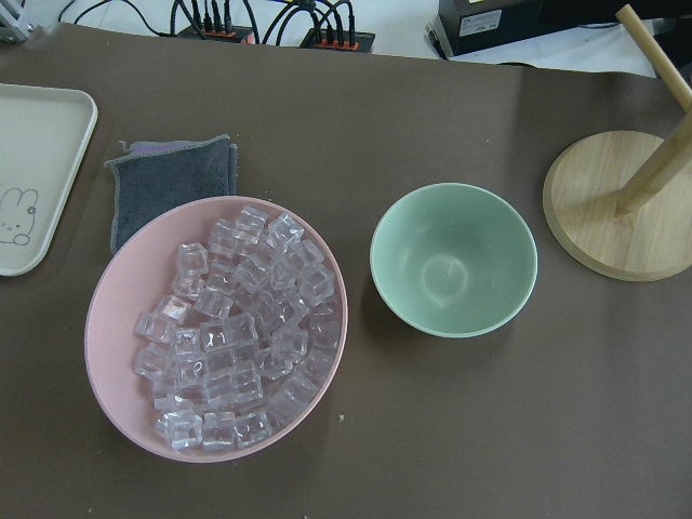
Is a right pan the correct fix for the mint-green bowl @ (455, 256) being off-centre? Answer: Yes.
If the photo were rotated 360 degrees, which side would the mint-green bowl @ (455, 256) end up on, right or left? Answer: Right.
